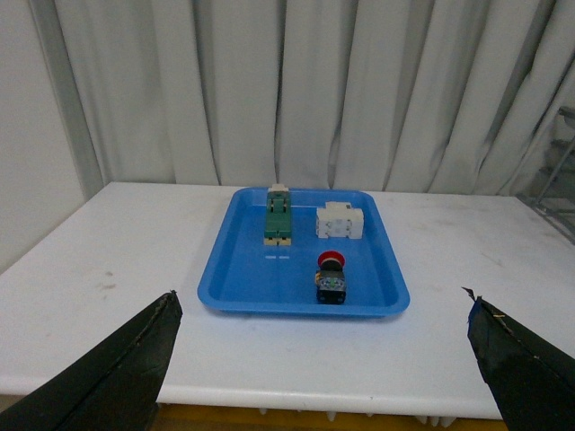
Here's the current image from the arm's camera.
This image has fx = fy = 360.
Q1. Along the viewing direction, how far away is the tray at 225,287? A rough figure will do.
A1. I'd say 489 mm.

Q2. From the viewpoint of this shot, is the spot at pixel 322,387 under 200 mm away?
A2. no

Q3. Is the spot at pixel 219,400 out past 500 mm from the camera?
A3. no

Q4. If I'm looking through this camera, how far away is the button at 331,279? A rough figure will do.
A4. About 461 mm.

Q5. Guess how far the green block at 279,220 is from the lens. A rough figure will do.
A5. Depth: 587 mm.

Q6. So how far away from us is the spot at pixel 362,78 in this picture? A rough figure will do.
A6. Its depth is about 603 mm.

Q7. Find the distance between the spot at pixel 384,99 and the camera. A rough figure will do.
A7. It's roughly 623 mm from the lens.

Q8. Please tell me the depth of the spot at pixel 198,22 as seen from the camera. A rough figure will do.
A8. Its depth is about 571 mm.

